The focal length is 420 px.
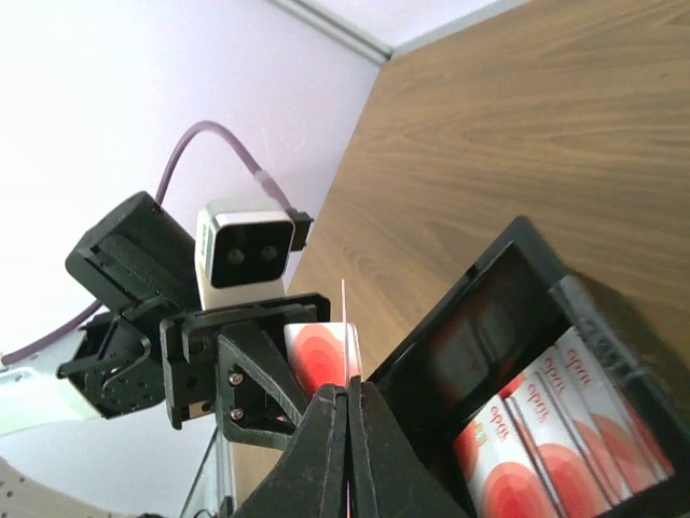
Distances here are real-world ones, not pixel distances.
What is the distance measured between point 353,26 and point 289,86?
0.14 m

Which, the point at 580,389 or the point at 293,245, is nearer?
the point at 580,389

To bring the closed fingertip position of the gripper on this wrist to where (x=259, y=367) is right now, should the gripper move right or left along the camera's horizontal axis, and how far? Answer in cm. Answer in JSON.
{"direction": "left", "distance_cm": 4.2}

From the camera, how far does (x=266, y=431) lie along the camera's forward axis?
0.690ft

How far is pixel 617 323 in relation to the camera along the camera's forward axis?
8.33 inches

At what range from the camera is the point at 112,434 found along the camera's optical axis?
782mm

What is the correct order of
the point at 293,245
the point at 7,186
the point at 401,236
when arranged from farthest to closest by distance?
the point at 7,186, the point at 401,236, the point at 293,245

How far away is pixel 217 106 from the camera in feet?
2.23

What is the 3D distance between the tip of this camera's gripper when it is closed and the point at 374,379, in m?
0.16

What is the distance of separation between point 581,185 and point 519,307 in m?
0.10

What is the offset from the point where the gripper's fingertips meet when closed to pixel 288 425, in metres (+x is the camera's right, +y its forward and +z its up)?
(-0.030, 0.114, -0.049)

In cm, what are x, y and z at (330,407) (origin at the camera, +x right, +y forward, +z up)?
(-0.3, 7.7, -2.7)

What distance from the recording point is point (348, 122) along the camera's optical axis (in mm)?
751

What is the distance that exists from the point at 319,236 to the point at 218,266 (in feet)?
1.56

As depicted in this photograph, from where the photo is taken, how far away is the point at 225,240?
0.20 metres

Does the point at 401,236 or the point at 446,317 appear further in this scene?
the point at 401,236

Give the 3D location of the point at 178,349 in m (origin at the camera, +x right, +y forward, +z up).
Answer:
(-0.088, 0.221, -0.046)

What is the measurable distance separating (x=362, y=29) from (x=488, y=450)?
0.67 m

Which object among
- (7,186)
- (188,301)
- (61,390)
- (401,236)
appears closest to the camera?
(188,301)

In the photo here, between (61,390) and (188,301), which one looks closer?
(188,301)

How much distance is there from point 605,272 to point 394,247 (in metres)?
0.24

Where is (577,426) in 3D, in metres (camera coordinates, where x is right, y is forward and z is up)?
(0.109, 0.198, -0.079)

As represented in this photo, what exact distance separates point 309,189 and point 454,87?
1.208ft

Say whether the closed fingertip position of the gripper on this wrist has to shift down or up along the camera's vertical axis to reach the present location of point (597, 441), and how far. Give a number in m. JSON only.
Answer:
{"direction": "down", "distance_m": 0.048}

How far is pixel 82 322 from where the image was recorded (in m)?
0.34

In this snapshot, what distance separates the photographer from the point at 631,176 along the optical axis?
0.760 feet

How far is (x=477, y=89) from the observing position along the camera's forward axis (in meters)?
0.41
